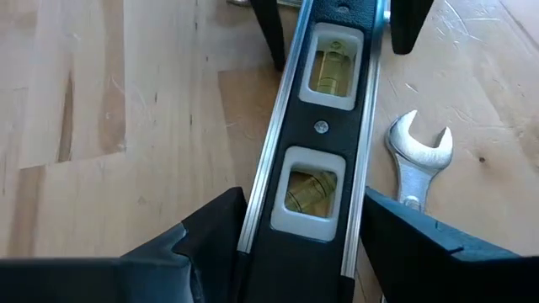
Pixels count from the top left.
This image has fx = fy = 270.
Using the gripper's own axes, the move from the fingertips to the wrench seen at x=422, y=160 is 5.0 cm right, 1.3 cm up and 0.8 cm forward.
